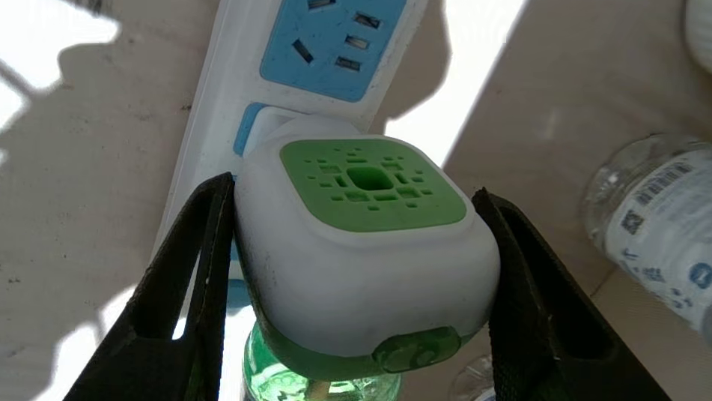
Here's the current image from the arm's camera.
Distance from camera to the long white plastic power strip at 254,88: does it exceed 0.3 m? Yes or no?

No.

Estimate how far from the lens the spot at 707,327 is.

0.211 m.

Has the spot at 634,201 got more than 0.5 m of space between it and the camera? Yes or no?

No.

